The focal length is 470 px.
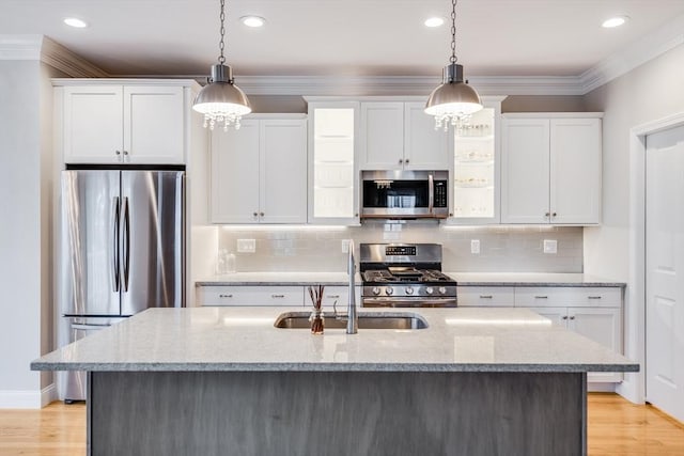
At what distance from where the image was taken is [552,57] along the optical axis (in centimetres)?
387

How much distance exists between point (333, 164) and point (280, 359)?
2.71 meters

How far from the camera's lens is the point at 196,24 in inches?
128

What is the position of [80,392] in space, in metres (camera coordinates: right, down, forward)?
(-2.02, 1.27, 3.61)

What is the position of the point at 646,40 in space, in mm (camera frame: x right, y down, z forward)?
(2238, -1384, 3434)

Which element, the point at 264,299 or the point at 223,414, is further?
the point at 264,299

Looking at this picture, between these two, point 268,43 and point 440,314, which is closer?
point 440,314

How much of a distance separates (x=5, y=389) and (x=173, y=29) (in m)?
2.98

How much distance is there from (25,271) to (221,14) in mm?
2475

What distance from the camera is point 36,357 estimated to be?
3.54 m

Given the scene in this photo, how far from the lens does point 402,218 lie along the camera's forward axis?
14.4ft

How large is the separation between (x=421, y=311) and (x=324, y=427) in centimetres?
92

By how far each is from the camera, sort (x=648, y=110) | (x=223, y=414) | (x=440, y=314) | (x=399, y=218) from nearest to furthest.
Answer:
(x=223, y=414) < (x=440, y=314) < (x=648, y=110) < (x=399, y=218)

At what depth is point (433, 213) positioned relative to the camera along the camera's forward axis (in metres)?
4.09

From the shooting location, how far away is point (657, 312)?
3.51m

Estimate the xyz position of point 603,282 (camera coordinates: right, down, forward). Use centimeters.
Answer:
(212, 44, 379)

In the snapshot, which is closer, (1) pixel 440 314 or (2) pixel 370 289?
(1) pixel 440 314

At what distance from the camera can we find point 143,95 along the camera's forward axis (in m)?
3.68

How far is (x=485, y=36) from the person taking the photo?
3447 millimetres

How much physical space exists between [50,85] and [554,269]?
4.65 metres

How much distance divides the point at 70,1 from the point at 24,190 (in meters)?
1.49

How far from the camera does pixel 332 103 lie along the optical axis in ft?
13.5

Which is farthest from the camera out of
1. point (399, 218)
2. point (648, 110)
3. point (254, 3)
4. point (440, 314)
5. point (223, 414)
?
point (399, 218)
